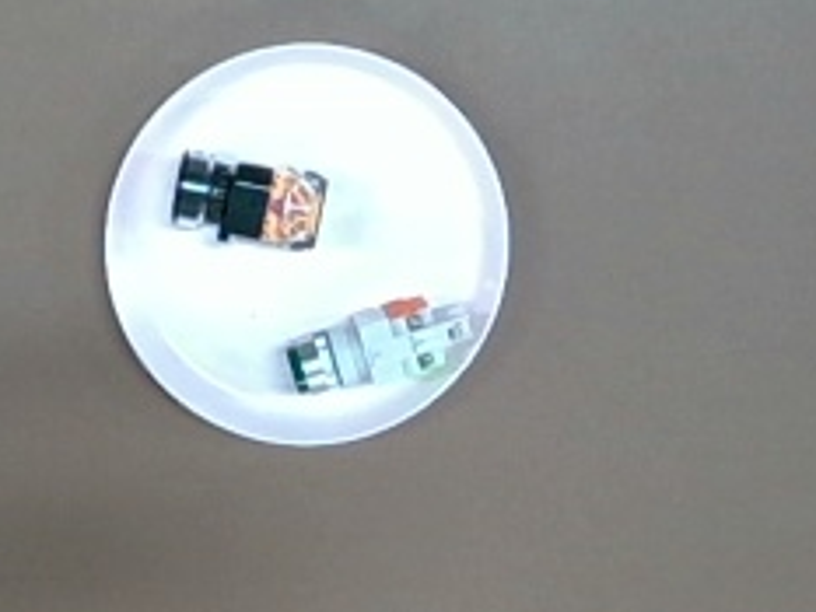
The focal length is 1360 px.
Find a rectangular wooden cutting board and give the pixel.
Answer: Rectangular wooden cutting board not found
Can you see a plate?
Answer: Yes
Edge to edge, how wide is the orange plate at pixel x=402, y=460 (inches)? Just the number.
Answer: Not in view
